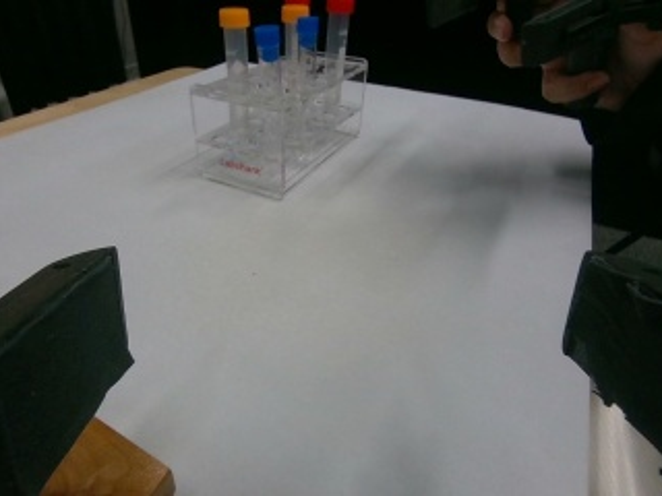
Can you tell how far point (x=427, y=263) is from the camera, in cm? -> Maybe 28.6 cm.
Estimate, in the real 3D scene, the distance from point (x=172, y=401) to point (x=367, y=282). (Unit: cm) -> That's roughly 12.7 cm.
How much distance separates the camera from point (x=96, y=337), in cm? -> Roughly 7.1 cm.
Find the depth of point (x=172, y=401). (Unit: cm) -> It's about 19.0 cm away.
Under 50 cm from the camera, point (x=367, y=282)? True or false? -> True.
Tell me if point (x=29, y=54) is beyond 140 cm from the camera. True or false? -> True.
